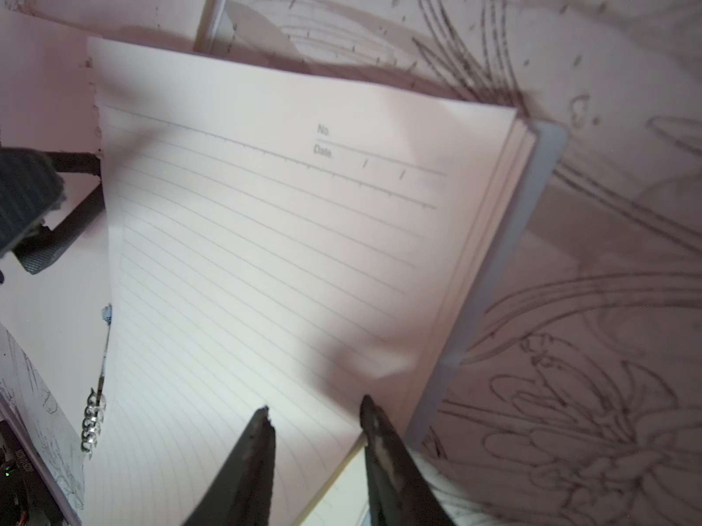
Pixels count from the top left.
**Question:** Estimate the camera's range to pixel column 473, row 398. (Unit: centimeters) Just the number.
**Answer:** 9.0

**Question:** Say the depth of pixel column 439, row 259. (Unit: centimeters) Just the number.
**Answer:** 8.7

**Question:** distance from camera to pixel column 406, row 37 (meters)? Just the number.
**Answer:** 0.085

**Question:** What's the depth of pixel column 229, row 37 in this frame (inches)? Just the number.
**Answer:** 4.3

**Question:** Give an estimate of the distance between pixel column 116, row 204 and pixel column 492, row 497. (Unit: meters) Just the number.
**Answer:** 0.197

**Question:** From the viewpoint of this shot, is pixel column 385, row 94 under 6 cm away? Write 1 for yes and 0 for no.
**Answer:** 0

